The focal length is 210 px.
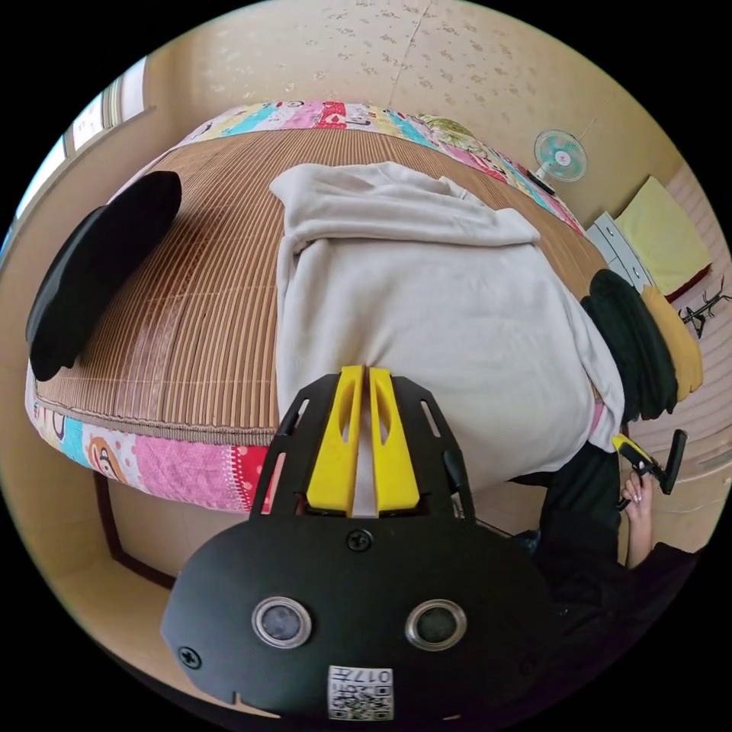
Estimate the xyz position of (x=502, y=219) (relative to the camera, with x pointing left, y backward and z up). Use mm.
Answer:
(-320, -380, 374)

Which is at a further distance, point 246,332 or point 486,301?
point 486,301

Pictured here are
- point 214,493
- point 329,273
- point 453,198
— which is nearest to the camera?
point 214,493

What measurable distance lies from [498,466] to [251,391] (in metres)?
0.31

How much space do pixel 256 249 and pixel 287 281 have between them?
0.10 meters

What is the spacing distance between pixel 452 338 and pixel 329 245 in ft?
0.66

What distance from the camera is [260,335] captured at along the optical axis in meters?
0.22

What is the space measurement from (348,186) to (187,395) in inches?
15.15

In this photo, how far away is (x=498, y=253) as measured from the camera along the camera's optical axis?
34.4 centimetres

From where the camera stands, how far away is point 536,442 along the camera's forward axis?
25.8 centimetres

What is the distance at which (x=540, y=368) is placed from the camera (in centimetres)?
28.5

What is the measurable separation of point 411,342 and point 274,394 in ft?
0.52

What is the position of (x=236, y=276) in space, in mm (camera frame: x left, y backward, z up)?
(172, -232, 127)

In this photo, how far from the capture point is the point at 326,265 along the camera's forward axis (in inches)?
9.61

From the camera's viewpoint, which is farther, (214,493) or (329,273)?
(329,273)

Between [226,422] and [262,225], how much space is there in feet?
0.96

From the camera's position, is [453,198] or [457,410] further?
[453,198]

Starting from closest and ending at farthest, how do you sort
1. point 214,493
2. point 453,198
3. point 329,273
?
point 214,493 < point 329,273 < point 453,198

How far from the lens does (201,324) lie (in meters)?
0.21

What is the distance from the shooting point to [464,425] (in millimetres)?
231

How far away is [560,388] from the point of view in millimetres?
282

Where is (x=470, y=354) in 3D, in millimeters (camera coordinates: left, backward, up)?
(-129, -258, 26)

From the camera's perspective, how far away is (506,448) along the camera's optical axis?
24.3 cm
